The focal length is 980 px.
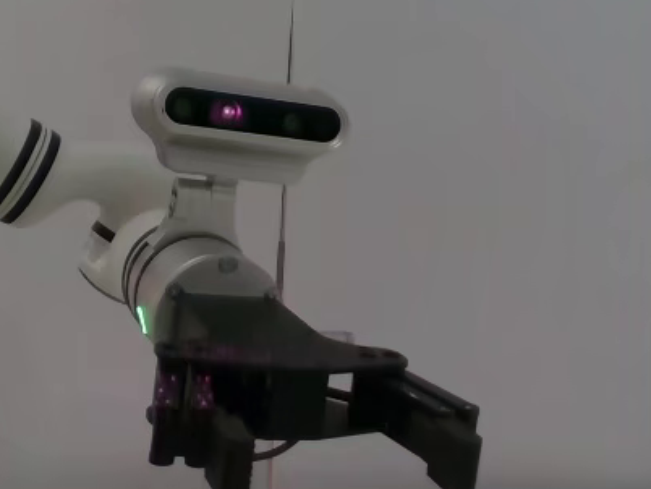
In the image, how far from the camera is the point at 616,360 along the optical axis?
0.849 meters

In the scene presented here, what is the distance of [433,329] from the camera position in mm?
806

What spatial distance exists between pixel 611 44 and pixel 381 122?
201 millimetres

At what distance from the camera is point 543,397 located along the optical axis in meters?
0.839

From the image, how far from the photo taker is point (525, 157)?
2.612 ft

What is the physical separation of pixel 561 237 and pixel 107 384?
385 millimetres

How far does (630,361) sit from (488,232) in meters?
0.176

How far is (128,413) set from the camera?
0.772m

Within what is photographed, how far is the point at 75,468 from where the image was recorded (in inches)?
30.38

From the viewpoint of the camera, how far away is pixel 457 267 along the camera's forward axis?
0.801 metres

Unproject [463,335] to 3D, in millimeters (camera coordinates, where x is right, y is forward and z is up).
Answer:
(114, 813, -75)

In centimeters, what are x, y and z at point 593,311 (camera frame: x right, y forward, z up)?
(22.5, 83.4, -5.6)

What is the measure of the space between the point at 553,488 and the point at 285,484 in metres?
0.232

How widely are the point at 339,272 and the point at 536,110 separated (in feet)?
0.677

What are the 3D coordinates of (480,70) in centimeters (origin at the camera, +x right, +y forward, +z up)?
(12.3, 77.6, 13.8)

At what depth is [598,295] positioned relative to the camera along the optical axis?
83.2cm

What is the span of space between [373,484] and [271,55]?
0.362m

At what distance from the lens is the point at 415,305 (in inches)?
31.44
